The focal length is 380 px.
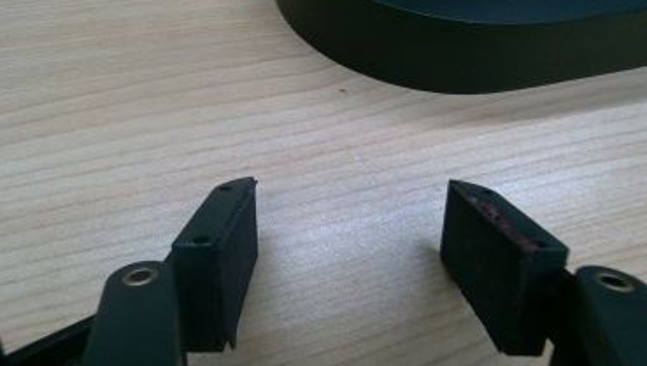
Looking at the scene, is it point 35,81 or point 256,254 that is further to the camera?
point 35,81

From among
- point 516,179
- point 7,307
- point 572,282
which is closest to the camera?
point 572,282

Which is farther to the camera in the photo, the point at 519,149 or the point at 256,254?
the point at 519,149

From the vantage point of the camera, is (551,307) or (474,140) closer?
(551,307)

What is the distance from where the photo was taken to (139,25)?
155 mm

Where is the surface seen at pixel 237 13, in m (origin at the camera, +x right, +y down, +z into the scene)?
(-0.037, -0.072, 0.161)

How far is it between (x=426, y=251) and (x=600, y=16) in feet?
0.296

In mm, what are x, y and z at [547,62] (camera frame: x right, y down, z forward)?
(76, -41, 131)

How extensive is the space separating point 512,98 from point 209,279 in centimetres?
12.5

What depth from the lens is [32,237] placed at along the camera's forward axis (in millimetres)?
106

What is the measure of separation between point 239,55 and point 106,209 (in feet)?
0.247

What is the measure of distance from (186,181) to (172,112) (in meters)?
0.029

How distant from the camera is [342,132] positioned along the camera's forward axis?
0.130 m

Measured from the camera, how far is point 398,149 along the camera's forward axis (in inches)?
4.98

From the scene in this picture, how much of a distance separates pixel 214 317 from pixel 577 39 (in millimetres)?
137

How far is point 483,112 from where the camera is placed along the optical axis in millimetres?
136

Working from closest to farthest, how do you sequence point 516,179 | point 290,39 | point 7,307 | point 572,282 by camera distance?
point 572,282
point 7,307
point 516,179
point 290,39

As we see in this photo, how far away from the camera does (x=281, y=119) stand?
0.431ft

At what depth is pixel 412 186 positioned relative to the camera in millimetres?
120

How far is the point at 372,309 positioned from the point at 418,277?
0.052ft

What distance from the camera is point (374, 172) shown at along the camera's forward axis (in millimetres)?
122

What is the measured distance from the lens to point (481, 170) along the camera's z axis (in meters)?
0.123

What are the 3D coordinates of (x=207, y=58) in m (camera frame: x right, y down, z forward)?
(-0.045, -0.048, 0.146)
